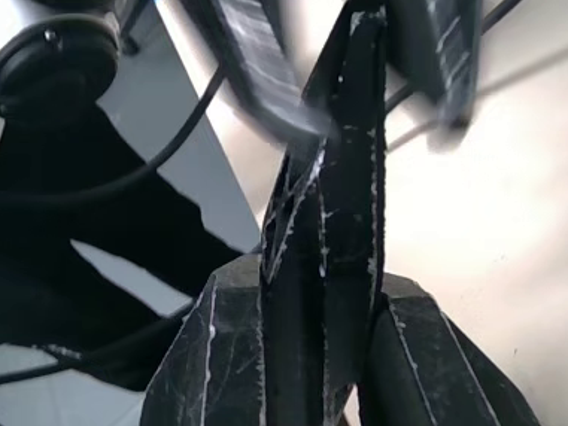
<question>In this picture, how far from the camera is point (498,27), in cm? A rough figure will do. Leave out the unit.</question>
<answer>28</answer>
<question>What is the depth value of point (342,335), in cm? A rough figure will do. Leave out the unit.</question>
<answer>8</answer>
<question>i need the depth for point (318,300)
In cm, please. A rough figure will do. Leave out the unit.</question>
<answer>8</answer>
